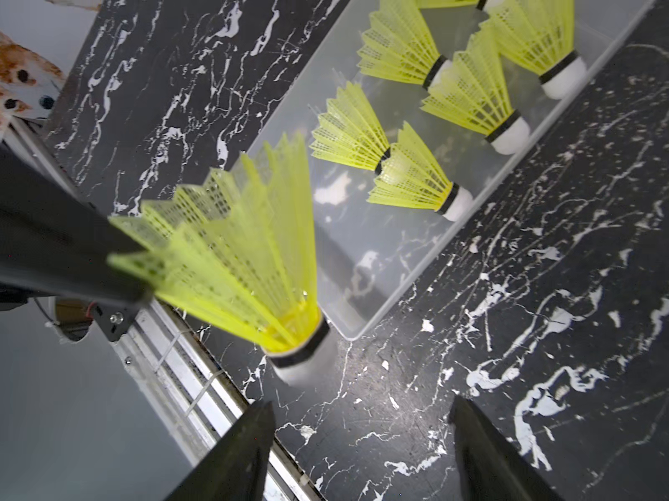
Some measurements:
the neon yellow-green plastic shuttlecock @ (351,141) measured width: 5.3 cm.
measured depth of the neon yellow-green plastic shuttlecock @ (351,141): 22.1 cm.
the frosted translucent plastic storage box @ (379,244) observed depth: 26.0 cm.
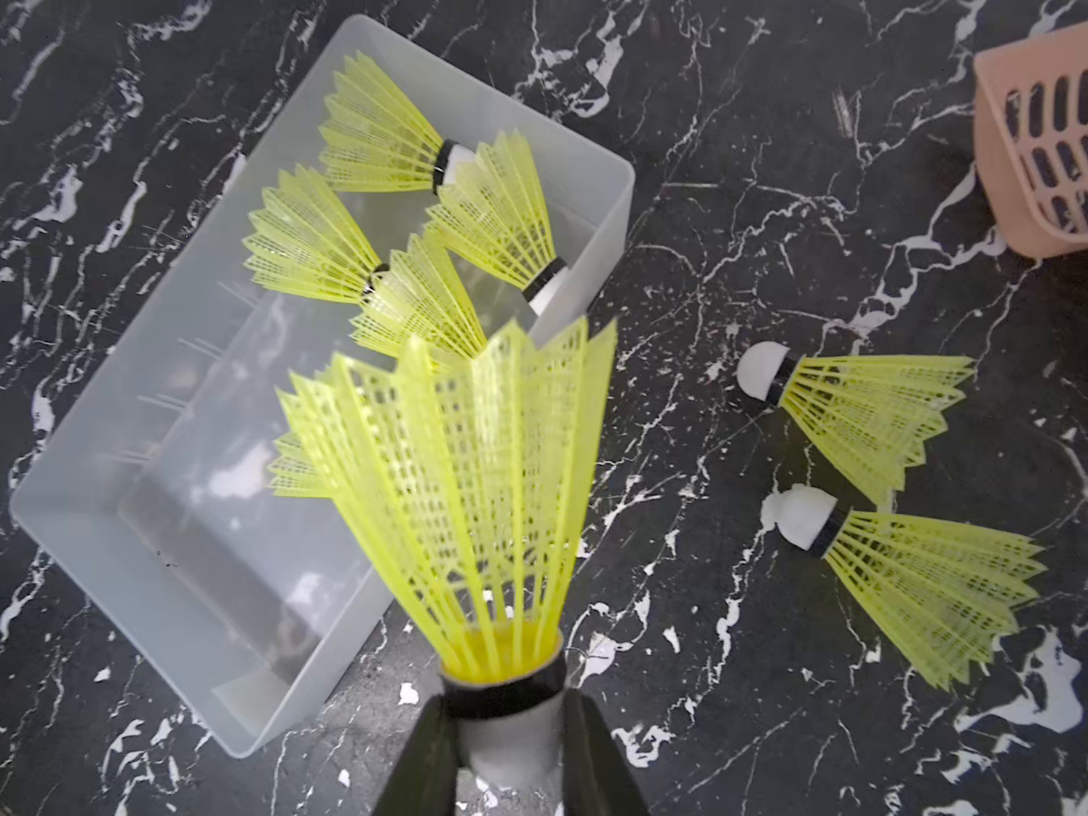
measured depth of the frosted translucent plastic storage box @ (235,580): 27.3 cm.
the neon yellow-green plastic shuttlecock @ (317,259) observed depth: 24.0 cm.
